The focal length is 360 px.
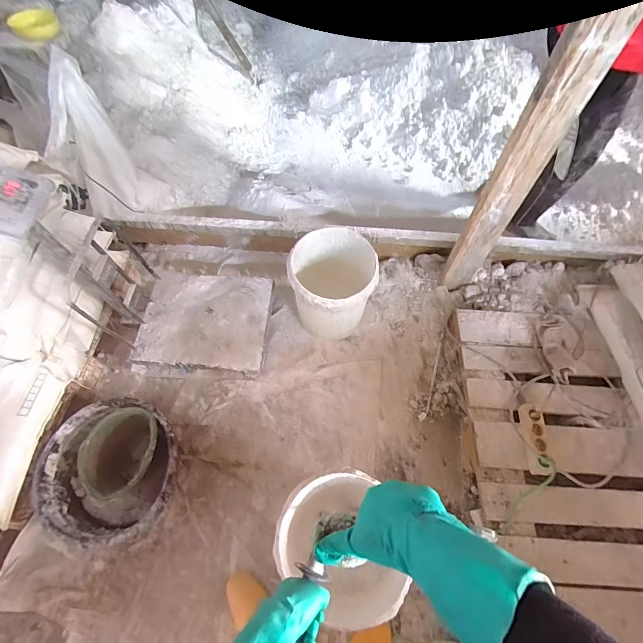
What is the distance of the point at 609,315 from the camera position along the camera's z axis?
4.305 ft

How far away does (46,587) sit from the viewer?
1141 millimetres

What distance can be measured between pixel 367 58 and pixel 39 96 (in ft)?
5.828

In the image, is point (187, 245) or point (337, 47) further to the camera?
point (337, 47)

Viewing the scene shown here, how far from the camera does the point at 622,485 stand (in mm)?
1179

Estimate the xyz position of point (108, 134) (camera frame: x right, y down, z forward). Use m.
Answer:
(-0.794, -0.694, 1.328)

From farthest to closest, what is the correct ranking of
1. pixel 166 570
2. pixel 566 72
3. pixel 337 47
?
pixel 337 47, pixel 166 570, pixel 566 72

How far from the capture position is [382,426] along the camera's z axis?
52.44 inches

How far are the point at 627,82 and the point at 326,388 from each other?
1.356m

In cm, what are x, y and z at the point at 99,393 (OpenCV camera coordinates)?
(-90.8, 29.6, 147.3)

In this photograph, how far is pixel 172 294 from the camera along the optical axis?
1507 mm

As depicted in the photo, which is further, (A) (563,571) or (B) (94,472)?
(B) (94,472)

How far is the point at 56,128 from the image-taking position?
4.070 feet

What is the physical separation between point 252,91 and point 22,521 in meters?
2.503

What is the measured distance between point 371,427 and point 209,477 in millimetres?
603

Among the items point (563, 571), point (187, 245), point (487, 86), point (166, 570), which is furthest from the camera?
point (487, 86)

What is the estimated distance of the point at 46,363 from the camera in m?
1.212

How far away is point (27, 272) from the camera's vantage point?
114.9cm

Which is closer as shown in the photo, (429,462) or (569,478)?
(569,478)

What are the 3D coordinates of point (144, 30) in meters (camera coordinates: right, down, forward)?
(-0.973, -1.600, 1.957)

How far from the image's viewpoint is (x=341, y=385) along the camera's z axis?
142.4 centimetres

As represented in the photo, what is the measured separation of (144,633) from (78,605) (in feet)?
0.750

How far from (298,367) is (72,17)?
5.453ft
